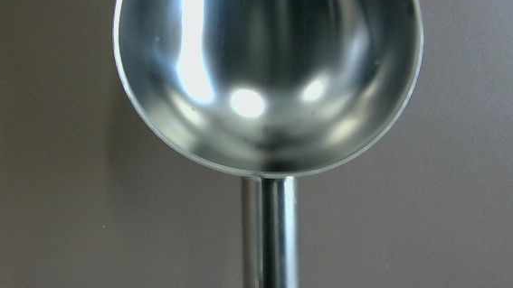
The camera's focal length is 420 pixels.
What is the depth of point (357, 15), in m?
0.144
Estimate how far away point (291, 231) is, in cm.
11.6
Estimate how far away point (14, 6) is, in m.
0.195
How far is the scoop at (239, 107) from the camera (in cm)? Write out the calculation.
True span ≈ 8.5 cm
Endpoints: (135, 107), (403, 107)
Span in pixels = 403 - 135 = 268 px
Distance = focal length × true span / span in pixels = 420 × 8.5 / 268 = 13.3 cm
